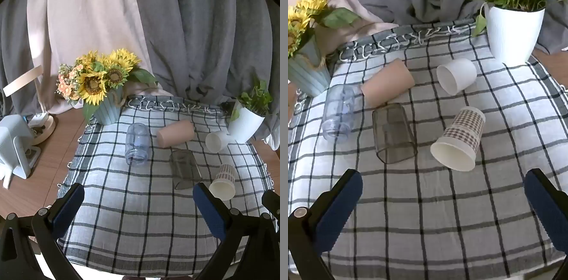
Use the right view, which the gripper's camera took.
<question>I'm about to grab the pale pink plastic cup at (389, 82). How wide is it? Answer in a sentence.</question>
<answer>The pale pink plastic cup at (389, 82) measures 6.7 cm across.</answer>
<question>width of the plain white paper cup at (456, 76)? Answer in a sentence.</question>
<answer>To fit around the plain white paper cup at (456, 76), the fingers should spread 8.7 cm.</answer>
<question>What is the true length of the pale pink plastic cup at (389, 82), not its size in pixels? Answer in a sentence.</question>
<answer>The overall length of the pale pink plastic cup at (389, 82) works out to 10.9 cm.</answer>
